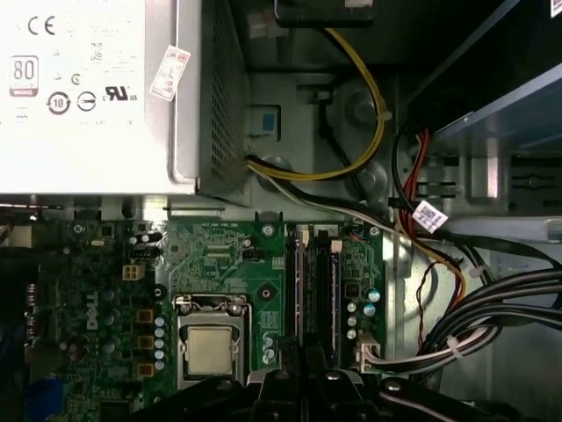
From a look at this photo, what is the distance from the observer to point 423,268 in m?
0.248

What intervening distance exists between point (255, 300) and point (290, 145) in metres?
0.111

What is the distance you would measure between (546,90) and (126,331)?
10.32 inches

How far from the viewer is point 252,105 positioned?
0.825 feet

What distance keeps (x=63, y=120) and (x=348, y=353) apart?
0.206m

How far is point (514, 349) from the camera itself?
253 mm

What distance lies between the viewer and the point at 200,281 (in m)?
0.240

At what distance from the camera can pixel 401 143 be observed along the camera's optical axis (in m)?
0.242

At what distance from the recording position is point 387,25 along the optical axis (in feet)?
0.588

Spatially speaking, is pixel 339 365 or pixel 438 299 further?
pixel 438 299

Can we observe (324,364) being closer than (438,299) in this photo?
Yes

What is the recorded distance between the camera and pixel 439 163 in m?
0.243

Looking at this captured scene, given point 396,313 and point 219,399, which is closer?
point 219,399

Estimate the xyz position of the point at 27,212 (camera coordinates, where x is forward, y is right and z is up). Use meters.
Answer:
(0.218, -0.159, 0.002)

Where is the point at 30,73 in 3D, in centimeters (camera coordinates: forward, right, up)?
(10.0, -7.2, 4.1)

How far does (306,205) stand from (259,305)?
76mm

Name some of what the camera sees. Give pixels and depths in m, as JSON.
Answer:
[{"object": "processor socket", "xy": [208, 346], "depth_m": 0.234}]

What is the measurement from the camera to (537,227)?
0.356 ft
